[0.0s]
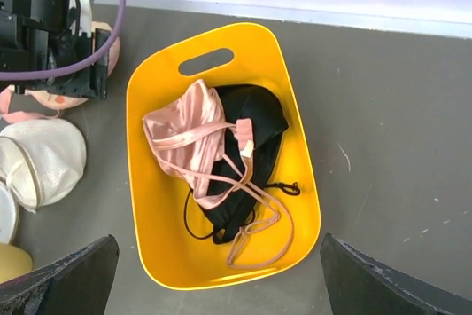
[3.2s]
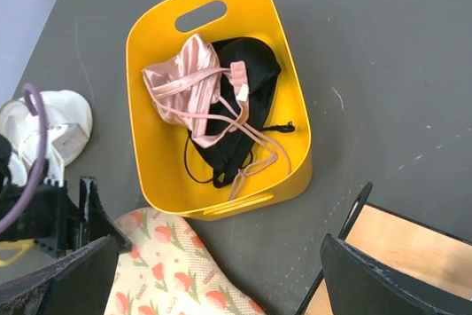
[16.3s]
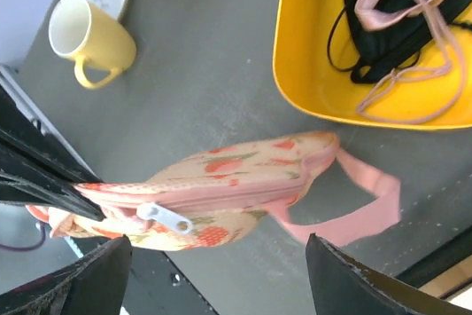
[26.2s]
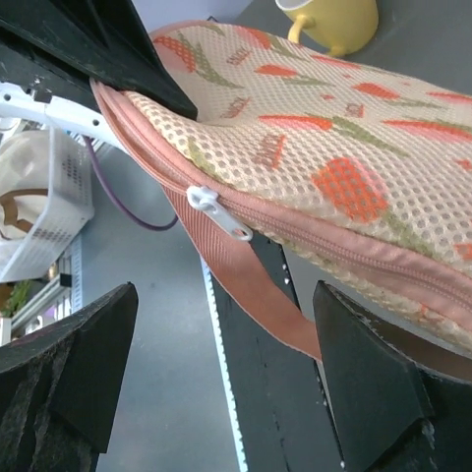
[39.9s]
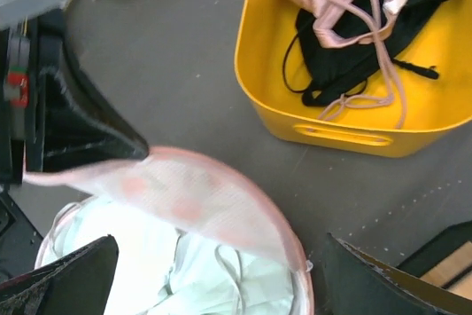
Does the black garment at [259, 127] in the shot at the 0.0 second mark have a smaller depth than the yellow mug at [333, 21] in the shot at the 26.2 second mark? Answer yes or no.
No.
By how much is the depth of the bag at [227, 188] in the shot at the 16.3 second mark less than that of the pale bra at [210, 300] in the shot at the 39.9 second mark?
162 mm.
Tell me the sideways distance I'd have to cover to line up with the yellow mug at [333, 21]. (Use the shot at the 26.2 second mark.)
106 mm right.
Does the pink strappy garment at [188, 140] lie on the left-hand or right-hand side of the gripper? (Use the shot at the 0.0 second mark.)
Left.
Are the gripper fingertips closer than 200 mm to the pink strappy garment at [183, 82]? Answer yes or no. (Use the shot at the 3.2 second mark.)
No.
